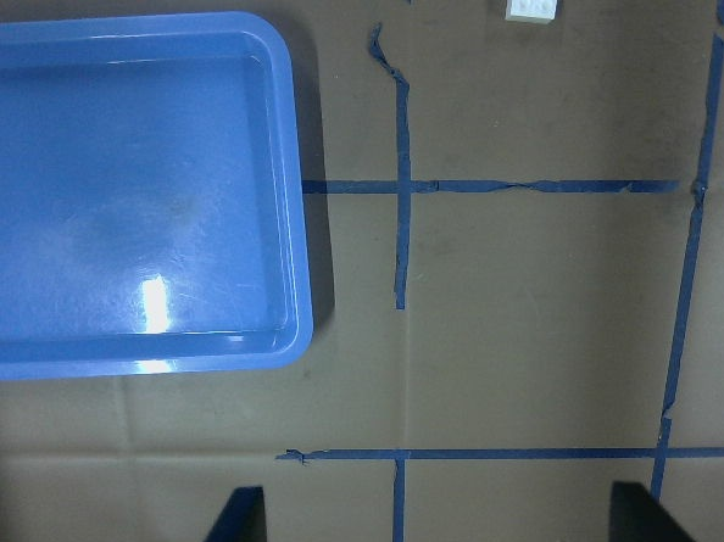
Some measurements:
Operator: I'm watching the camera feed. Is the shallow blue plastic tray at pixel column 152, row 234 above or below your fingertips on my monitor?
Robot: Above.
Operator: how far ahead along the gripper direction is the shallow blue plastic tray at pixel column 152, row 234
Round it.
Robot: About 12 in.
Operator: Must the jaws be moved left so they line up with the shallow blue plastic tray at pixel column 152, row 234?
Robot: Yes.
